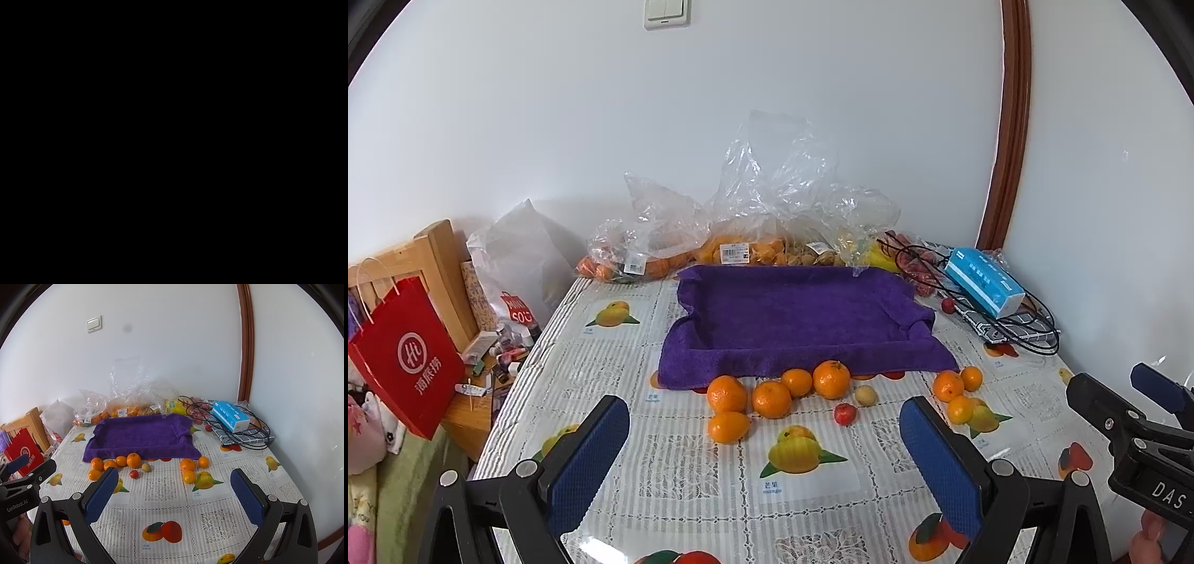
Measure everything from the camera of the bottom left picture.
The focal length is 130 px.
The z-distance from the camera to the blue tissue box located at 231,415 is 0.459 m.
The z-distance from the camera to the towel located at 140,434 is 0.493 m.
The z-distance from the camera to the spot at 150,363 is 0.592 m.
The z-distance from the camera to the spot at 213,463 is 0.368 m.
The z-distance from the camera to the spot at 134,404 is 0.590 m.
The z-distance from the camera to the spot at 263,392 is 0.520 m.
